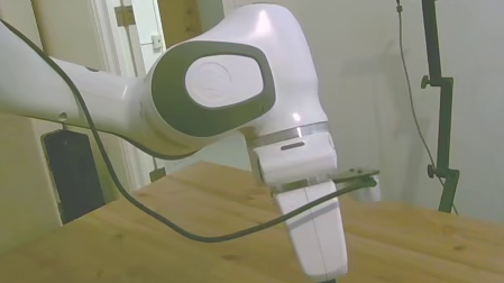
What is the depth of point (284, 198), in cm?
36.0
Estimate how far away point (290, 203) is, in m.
0.357
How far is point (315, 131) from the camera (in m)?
0.419
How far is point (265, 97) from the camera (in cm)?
39.3
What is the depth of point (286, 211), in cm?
35.5
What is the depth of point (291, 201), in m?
0.358
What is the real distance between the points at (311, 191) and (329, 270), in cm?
6.2
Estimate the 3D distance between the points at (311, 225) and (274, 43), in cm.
17.3
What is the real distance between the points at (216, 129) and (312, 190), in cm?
9.6
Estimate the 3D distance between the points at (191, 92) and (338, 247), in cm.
17.1
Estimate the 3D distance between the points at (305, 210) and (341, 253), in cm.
4.2
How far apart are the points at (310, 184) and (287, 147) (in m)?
0.045
